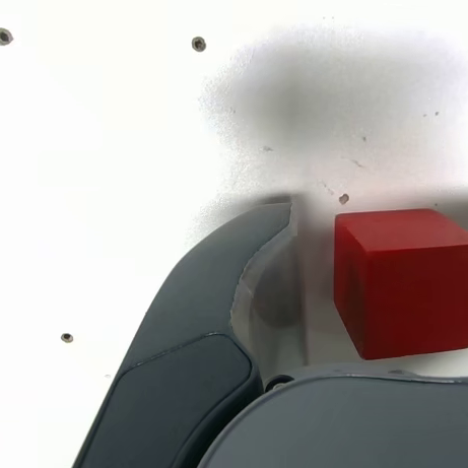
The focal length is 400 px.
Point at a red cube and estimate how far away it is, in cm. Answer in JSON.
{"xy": [409, 283], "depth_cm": 12.8}
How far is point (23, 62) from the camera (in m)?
0.125
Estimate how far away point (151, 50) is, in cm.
12.9
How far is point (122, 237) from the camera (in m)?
0.148
